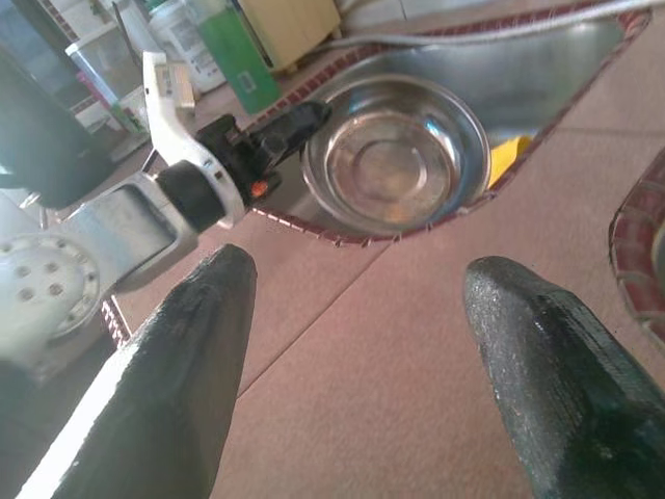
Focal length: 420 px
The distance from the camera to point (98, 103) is 945 mm.
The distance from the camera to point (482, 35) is 451 mm.
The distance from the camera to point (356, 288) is 240 mm.
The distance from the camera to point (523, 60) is 440 mm.
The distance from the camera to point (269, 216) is 353 mm.
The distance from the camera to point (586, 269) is 181 mm.
